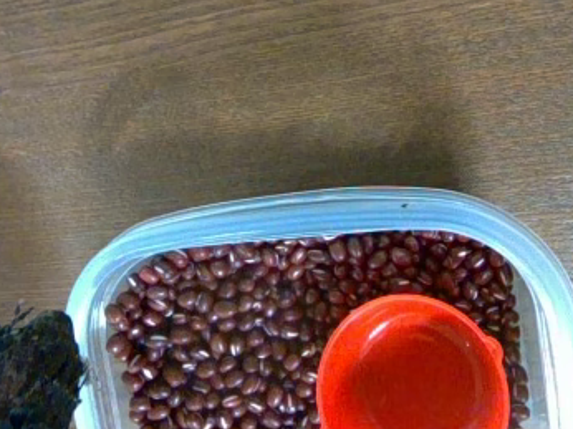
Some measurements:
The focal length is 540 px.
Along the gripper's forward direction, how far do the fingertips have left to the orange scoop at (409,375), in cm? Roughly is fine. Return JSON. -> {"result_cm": 5}
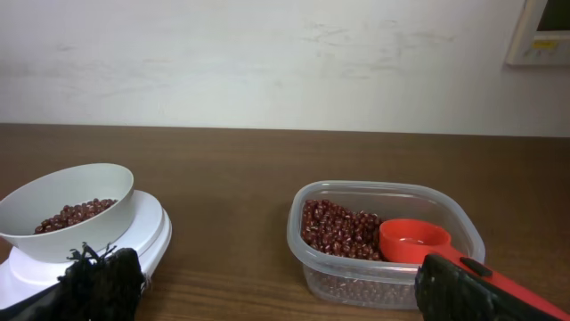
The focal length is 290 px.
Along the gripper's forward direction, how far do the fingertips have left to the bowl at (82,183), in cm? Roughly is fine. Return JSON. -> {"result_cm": 22}
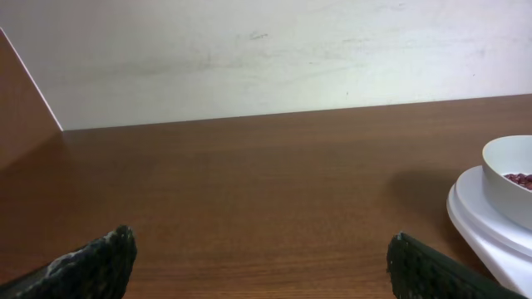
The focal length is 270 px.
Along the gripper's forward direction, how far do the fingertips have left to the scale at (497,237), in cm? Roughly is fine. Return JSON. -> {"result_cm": 12}
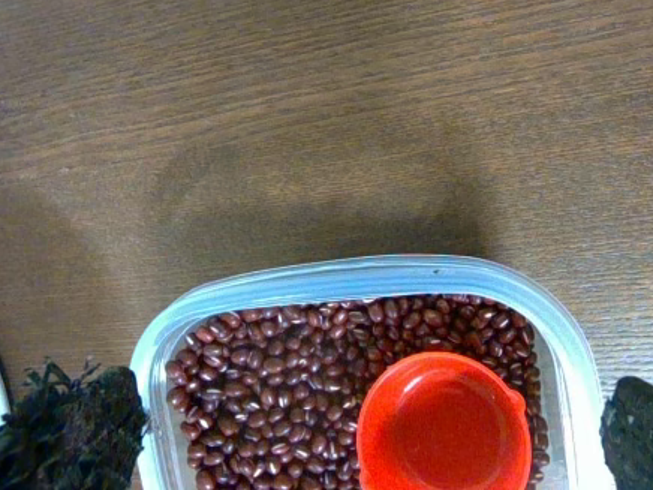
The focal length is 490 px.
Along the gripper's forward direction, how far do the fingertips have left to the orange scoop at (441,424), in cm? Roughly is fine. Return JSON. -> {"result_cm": 6}
